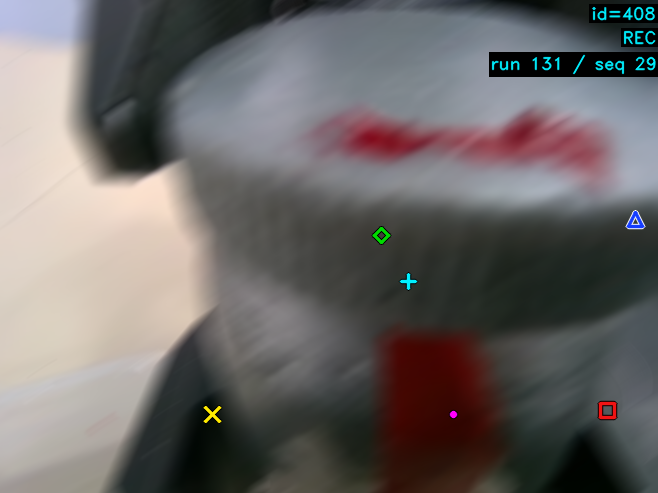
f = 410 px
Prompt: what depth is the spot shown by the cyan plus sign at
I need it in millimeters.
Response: Along the camera's viewing axis, the spot shown by the cyan plus sign is 50 mm out.

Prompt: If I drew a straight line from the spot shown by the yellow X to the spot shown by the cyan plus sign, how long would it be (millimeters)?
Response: The segment joining the spot shown by the yellow X and the spot shown by the cyan plus sign has a length of 37 mm.

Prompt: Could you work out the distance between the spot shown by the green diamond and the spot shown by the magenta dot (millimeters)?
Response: Measured point to point, the spot shown by the green diamond and the spot shown by the magenta dot are 28 mm apart.

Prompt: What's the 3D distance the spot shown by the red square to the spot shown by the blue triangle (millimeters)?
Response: The real-world distance between the spot shown by the red square and the spot shown by the blue triangle is approximately 36 mm.

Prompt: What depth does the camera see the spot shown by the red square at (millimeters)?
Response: Seen from the camera, the spot shown by the red square lies at a depth of 64 mm.

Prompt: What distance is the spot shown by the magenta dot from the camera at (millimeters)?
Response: The distance between the lens and the spot shown by the magenta dot is 56 mm.

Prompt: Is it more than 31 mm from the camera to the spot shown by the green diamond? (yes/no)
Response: yes

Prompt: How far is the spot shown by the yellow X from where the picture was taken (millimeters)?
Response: The camera depth at the spot shown by the yellow X is 62 mm.

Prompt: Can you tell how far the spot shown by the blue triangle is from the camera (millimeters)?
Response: The distance between the lens and the spot shown by the blue triangle is 46 mm.

